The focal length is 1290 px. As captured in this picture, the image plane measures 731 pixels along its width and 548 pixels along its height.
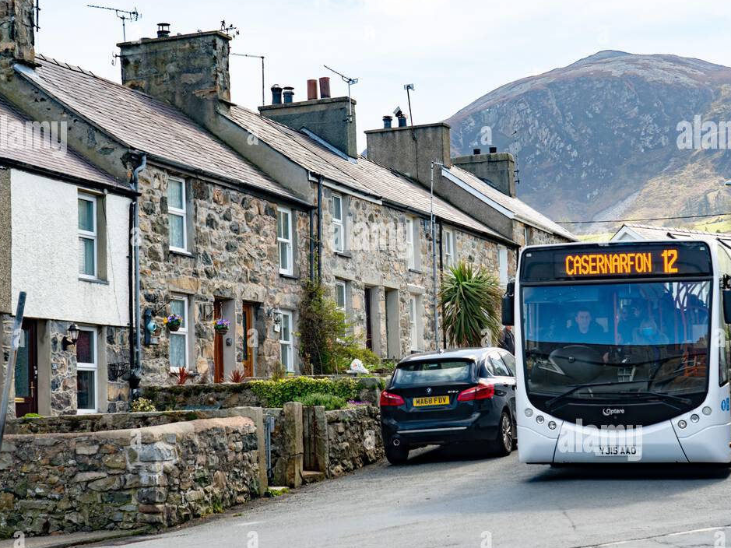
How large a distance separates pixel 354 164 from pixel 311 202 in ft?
27.4

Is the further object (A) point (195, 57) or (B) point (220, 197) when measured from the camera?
(A) point (195, 57)

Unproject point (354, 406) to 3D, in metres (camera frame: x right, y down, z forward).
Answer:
(-0.18, 2.20, 21.33)

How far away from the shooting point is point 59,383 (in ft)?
70.8

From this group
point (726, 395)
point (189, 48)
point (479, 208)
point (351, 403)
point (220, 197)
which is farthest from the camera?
point (479, 208)

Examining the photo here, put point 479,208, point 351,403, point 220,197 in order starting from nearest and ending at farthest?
point 351,403
point 220,197
point 479,208

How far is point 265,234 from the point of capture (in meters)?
28.2

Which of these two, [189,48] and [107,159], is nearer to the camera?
[107,159]

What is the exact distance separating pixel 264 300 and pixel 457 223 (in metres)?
12.3

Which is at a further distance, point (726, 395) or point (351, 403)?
point (351, 403)

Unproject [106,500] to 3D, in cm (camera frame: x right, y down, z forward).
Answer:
(-291, 254, 1444)

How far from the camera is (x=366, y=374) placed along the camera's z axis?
26.7 meters

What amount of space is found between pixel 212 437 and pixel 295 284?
538 inches

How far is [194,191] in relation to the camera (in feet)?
84.4

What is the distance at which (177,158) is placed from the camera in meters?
25.6

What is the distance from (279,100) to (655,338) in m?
26.0

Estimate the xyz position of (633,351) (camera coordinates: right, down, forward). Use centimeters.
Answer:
(332, 96, 1594)

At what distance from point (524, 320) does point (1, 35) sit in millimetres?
13427

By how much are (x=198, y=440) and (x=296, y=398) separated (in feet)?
24.7

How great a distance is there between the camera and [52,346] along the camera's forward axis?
21474mm

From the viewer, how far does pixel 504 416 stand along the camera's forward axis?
794 inches

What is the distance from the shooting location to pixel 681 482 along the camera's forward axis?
16.0m

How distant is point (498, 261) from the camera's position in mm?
43857
